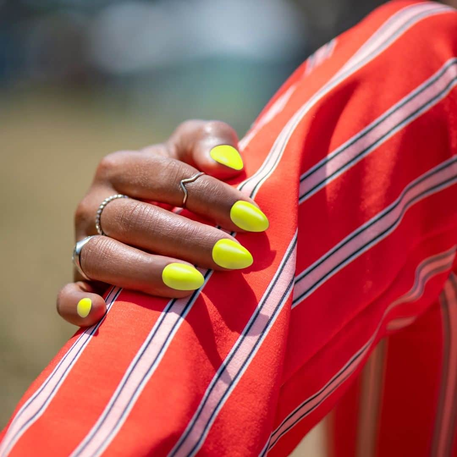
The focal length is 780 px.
1. What's the z-distance of the silver ring seen at [101, 210] from the camera, in metres? Just the number.
0.312
